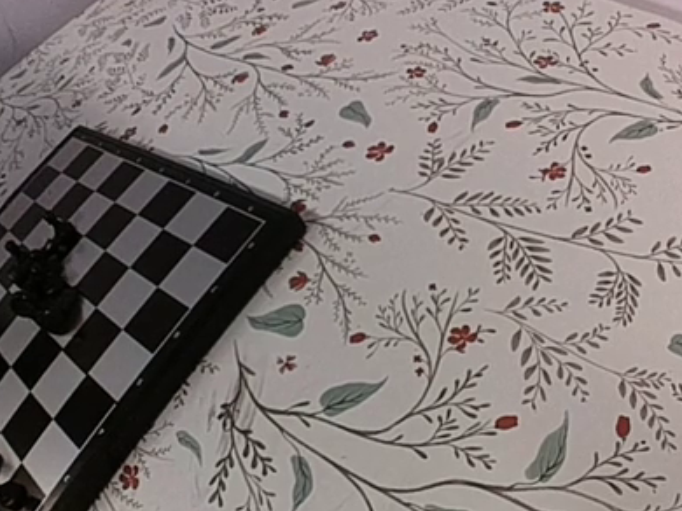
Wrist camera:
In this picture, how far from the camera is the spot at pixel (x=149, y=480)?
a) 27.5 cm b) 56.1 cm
a)
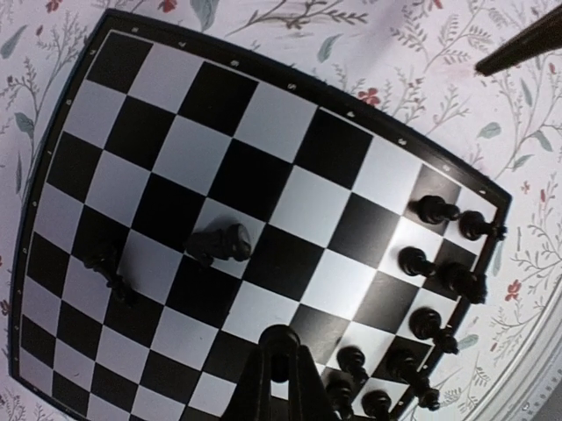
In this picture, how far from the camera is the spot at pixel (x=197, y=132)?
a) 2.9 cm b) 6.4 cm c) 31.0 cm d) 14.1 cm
d)
